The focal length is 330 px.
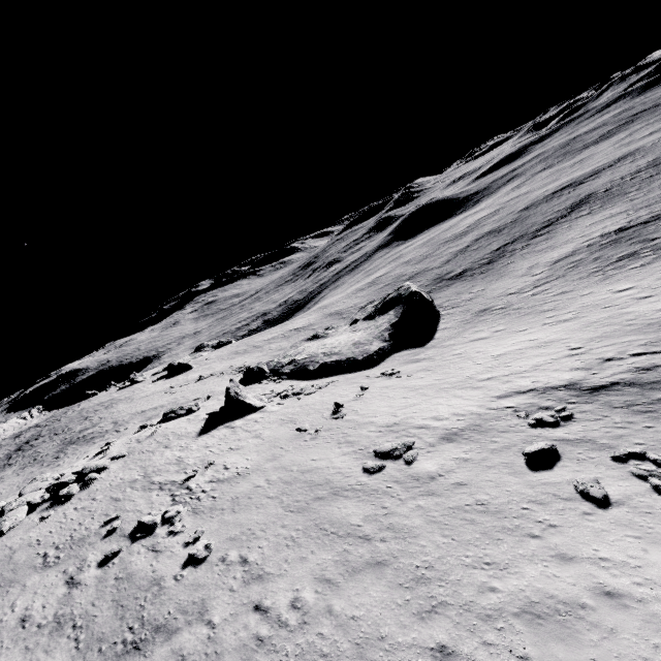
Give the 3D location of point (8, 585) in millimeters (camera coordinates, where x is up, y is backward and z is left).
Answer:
(-10477, -13602, 13240)

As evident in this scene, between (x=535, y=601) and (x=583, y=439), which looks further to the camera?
(x=583, y=439)

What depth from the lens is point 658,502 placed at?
10.0 metres

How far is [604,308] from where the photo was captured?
25438 millimetres

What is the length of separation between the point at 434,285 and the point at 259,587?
2259 inches

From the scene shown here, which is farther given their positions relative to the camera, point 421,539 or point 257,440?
point 257,440

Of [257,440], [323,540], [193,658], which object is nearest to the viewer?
[193,658]

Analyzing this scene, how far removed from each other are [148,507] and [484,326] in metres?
31.9

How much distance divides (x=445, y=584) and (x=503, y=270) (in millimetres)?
49707

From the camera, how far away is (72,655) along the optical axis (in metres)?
10.4

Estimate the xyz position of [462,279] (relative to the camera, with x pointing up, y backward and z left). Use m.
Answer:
(8.75, -56.59, -22.55)

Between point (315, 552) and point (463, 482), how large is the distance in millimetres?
6190

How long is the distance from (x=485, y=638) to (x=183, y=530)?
12350mm

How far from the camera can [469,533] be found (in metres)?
10.7

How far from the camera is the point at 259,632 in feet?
31.1

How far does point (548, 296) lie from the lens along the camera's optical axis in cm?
3400

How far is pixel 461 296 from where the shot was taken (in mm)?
49969

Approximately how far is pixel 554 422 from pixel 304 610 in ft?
42.4

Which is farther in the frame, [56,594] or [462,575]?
[56,594]

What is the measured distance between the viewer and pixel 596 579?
8344mm

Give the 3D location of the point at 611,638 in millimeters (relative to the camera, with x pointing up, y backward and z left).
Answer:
(-6668, -7148, -6087)

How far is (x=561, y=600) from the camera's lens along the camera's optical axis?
320 inches

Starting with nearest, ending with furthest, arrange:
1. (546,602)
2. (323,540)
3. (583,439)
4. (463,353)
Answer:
(546,602)
(323,540)
(583,439)
(463,353)
